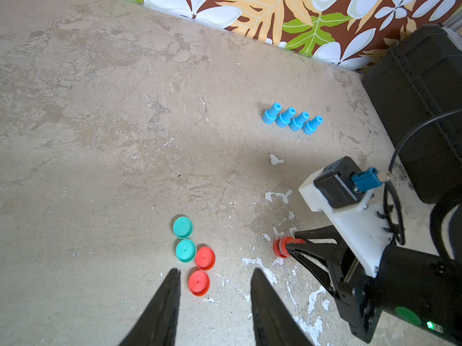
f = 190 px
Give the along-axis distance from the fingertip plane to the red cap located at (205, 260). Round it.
About 11cm.

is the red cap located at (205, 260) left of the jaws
Yes.

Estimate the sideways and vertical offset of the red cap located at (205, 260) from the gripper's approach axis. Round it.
Left 2cm, down 12cm.

